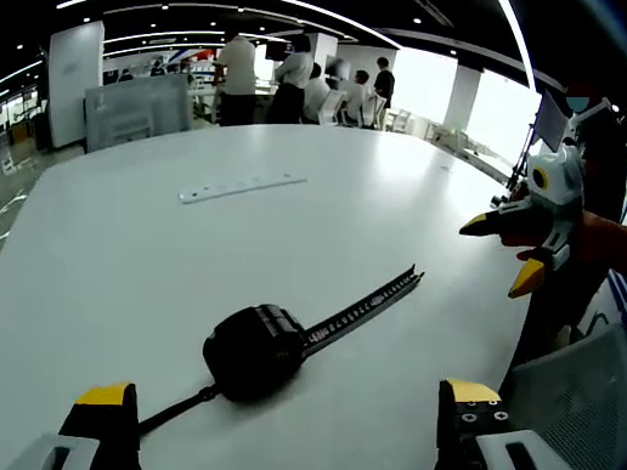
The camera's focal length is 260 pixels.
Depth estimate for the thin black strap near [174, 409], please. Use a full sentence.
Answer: The camera sees the thin black strap near [174, 409] at a depth of 16.6 centimetres.
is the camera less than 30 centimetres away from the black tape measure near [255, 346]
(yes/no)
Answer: Yes
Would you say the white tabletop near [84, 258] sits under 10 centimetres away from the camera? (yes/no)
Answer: No
